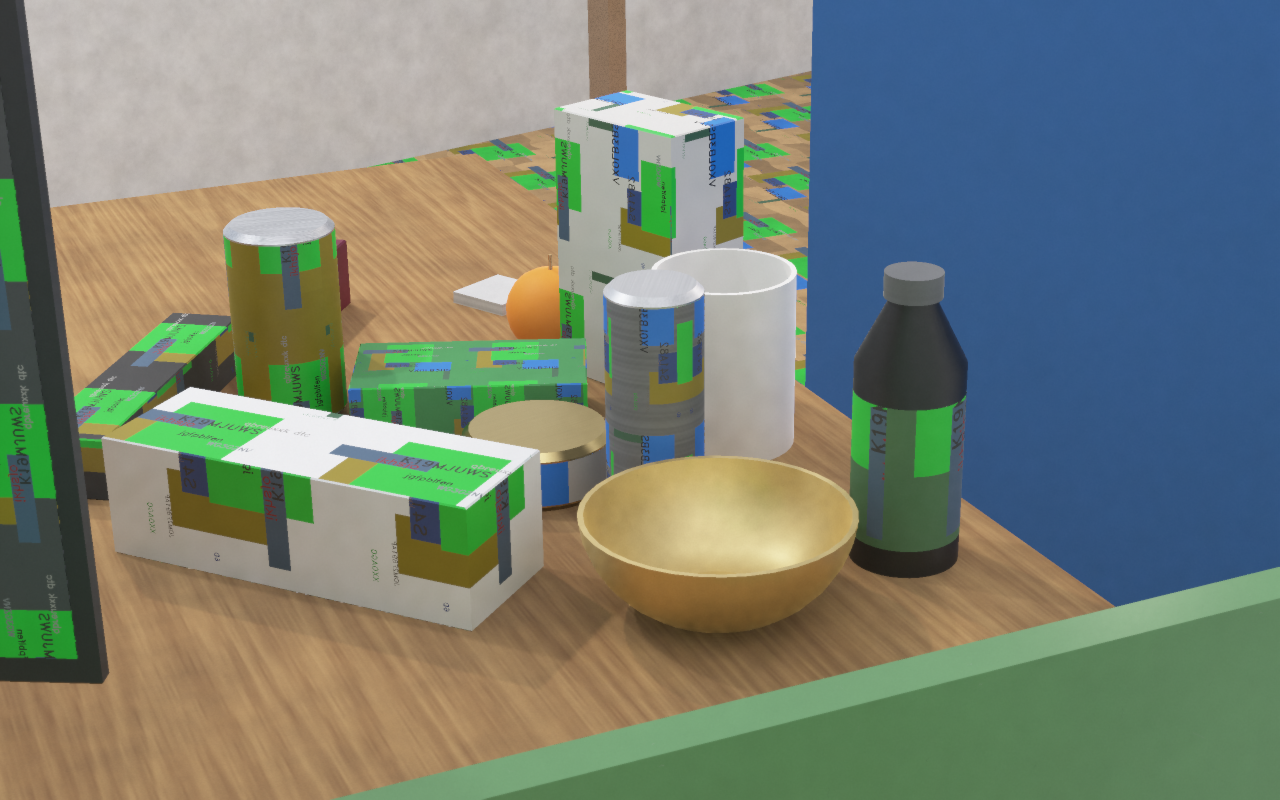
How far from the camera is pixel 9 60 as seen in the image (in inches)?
28.17

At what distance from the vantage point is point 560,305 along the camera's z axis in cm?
130.5

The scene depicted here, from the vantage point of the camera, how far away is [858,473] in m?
1.040

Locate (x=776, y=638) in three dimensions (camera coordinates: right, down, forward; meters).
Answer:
(0.066, 0.115, 0.988)

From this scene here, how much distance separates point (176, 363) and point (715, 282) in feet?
1.082

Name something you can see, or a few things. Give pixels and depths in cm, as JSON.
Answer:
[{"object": "bowl", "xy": [717, 537], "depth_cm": 106.1}]

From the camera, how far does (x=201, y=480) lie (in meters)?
1.038

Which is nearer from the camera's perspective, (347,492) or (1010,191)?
(347,492)

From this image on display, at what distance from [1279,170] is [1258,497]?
234 millimetres

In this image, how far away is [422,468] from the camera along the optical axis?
1.015 m

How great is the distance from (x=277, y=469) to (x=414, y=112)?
383.5cm

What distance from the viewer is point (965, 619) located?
1.003 meters

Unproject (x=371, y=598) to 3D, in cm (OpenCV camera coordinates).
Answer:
(-13.4, 9.9, 101.7)

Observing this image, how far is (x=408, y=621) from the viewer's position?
1009 millimetres

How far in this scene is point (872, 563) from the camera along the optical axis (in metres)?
1.049

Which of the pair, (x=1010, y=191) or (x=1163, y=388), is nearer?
(x=1163, y=388)

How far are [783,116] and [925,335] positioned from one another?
4168mm

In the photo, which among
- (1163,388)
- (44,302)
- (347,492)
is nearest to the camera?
(44,302)
